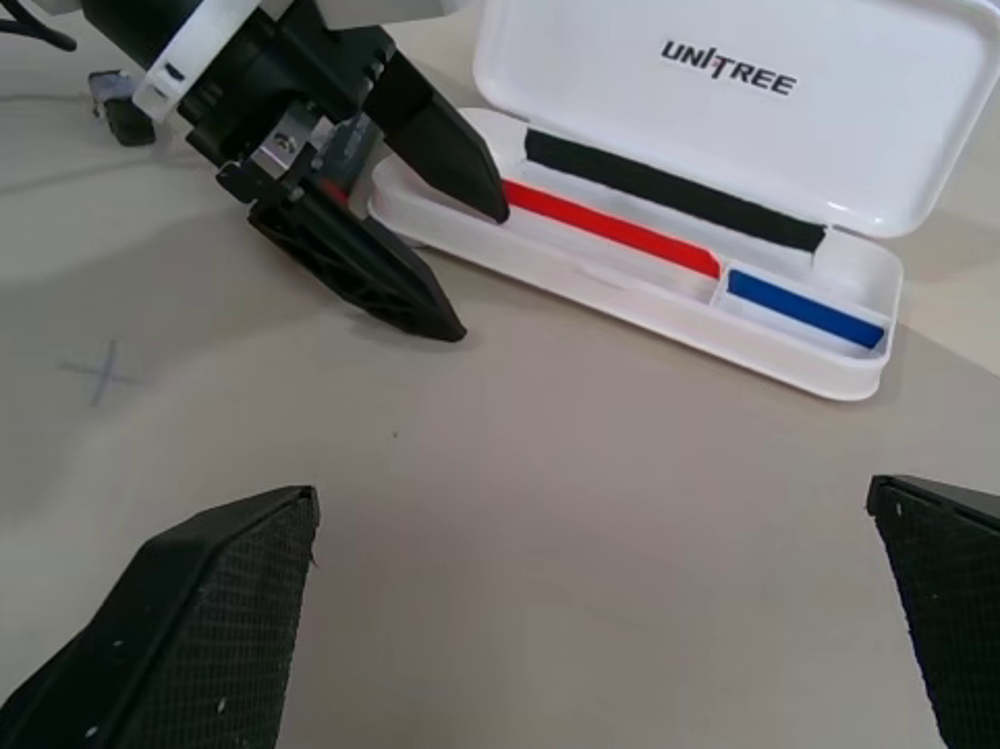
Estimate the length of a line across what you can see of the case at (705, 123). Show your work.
Actual size ≈ 20.0 cm
Edges: (479, 37), (931, 209)
Apparent size = √((931 - 479)² + (209 - 37)²) = 484 px
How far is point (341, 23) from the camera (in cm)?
23.1
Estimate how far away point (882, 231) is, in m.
0.328
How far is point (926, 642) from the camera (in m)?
0.091
